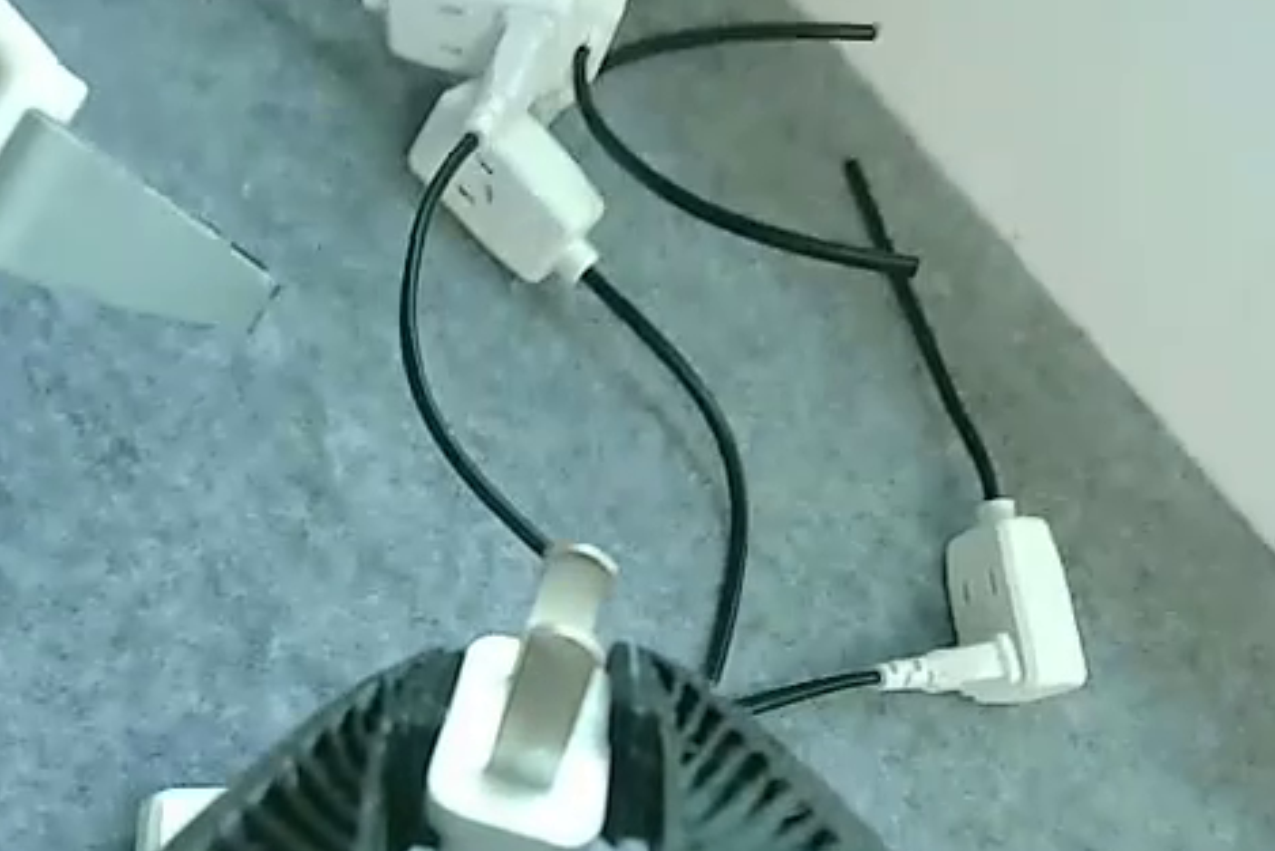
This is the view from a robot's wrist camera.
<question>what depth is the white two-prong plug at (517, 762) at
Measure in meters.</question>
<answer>0.109 meters</answer>
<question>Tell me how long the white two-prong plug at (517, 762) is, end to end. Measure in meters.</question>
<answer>0.023 meters</answer>
